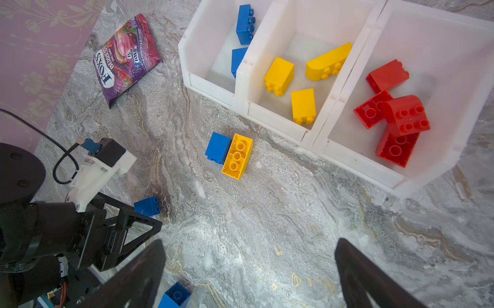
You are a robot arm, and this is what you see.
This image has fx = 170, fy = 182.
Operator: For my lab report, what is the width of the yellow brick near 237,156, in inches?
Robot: 1.5 in wide.
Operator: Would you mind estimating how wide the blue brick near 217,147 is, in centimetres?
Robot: Just about 3.6 cm.
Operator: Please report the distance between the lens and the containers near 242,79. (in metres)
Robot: Looks like 0.239 m.
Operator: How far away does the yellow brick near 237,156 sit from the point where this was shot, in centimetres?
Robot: Depth: 28.4 cm.
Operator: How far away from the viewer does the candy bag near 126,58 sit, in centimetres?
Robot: Around 35.7 cm.
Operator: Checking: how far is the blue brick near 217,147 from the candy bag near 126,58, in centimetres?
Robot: About 27.7 cm, straight-line.
